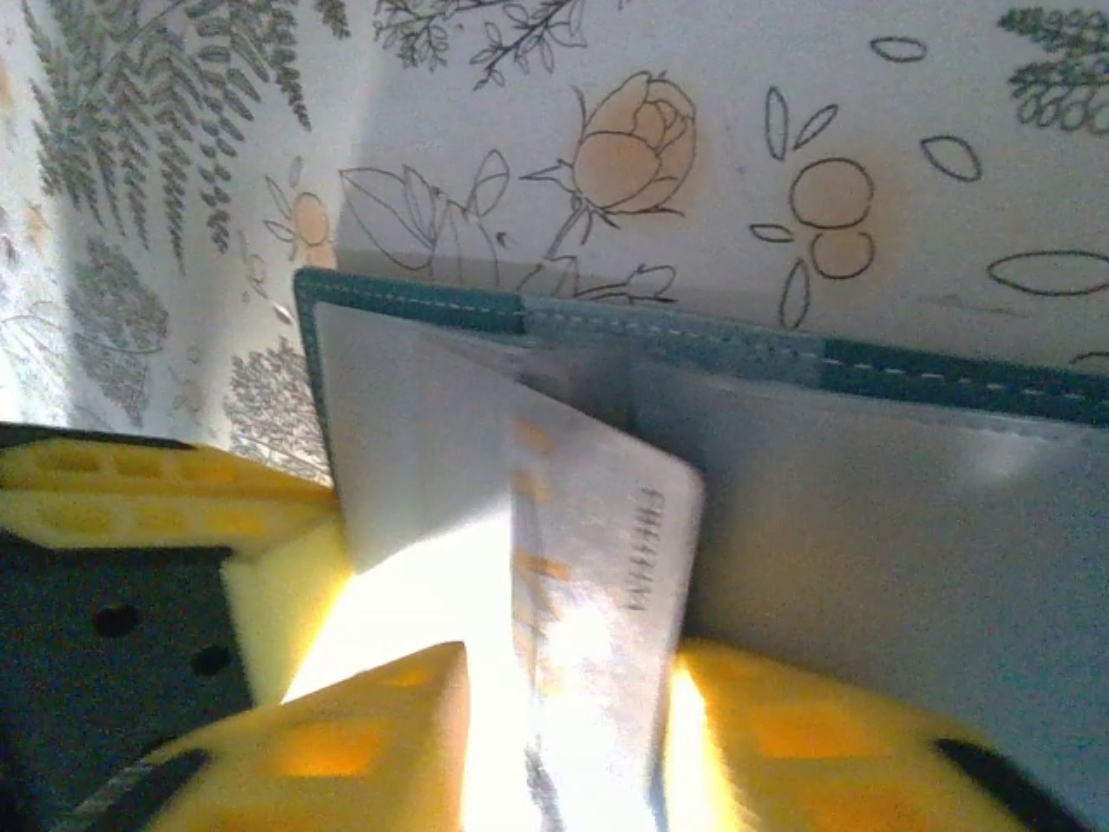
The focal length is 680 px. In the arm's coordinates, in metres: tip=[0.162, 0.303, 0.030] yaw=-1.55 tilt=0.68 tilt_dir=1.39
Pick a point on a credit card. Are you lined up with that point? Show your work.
Credit card: pixel (598, 572)
Where the gripper would land, going straight down: (580, 662)
Error right in the picture ≈ 0.003 m
Error up in the picture ≈ 0.016 m
Picture right, in the arm's axes = (cos(yaw), sin(yaw)) = (cos(-1.55), sin(-1.55)) = (0.021, -1.000)
Picture up, in the arm's axes = (-sin(yaw), cos(yaw)) = (1.000, 0.021)
Move = error right × picture right + error up × picture up = 0.003 × (0.021, -1.000) + 0.016 × (1.000, 0.021) = (0.016, -0.003) m
Target = tip + move = (0.162, 0.303) + (0.016, -0.003) = (0.178, 0.300) m
Distance to move = √(0.016² + (-0.003)²) = 0.016 m
Lined up (within 0.02 m)? 0.016 < 0.02, so yes
